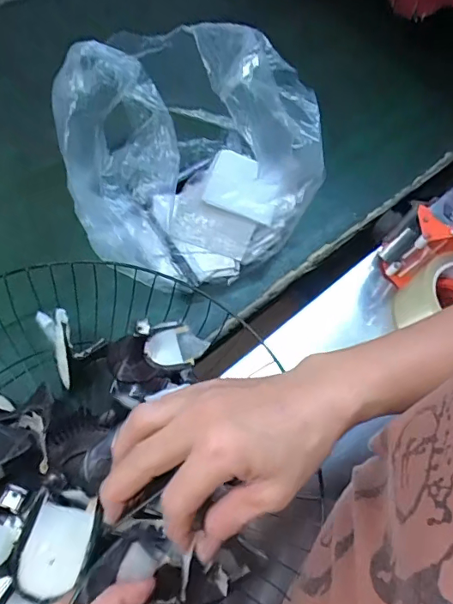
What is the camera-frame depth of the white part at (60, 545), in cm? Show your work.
Opposite edges: (67, 506), (40, 601)
True size across the line of sight ≈ 6.5 cm
Apparent size = √((67 - 40)² + (601 - 506)²) = 99 px
Focal length ≈ 480 px
Distance from the camera = focal length × true size / apparent size = 480 × 6.5 / 99 = 31.5 cm
